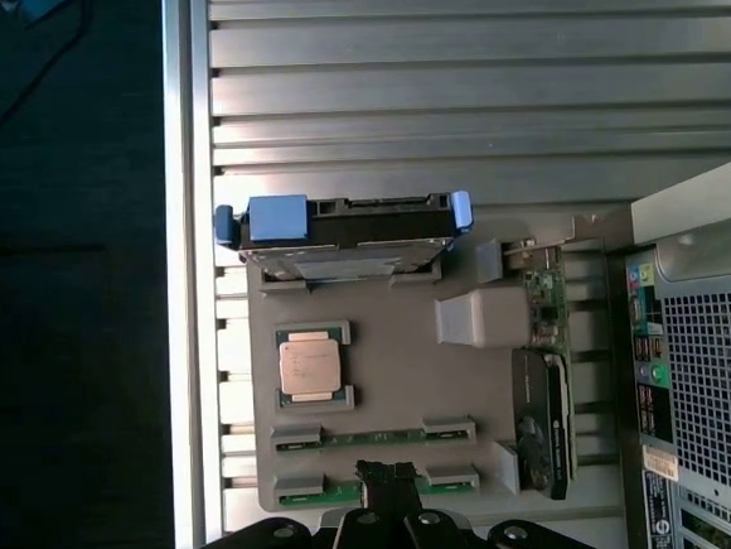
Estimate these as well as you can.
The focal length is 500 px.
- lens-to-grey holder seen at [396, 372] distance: 37.1 cm
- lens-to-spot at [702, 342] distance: 29.7 cm
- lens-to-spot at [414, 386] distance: 37.0 cm
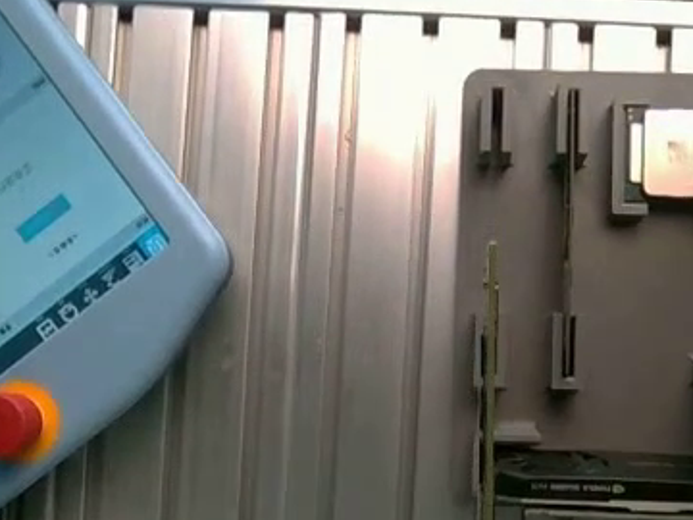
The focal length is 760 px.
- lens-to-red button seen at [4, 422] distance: 34.4 cm
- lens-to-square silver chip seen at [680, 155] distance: 35.2 cm
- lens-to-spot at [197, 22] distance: 42.5 cm
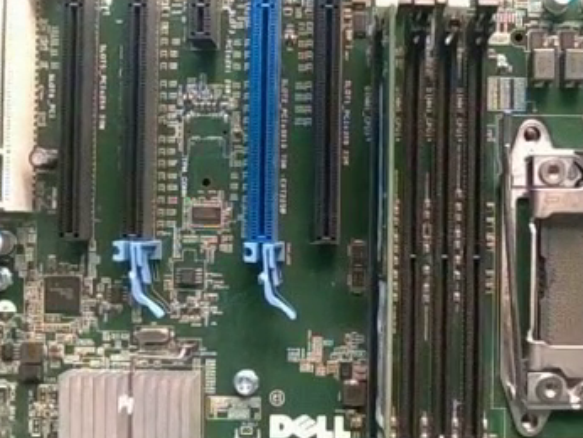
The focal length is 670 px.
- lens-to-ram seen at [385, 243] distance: 19.9 cm
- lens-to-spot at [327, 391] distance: 21.7 cm
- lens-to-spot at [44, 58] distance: 22.7 cm
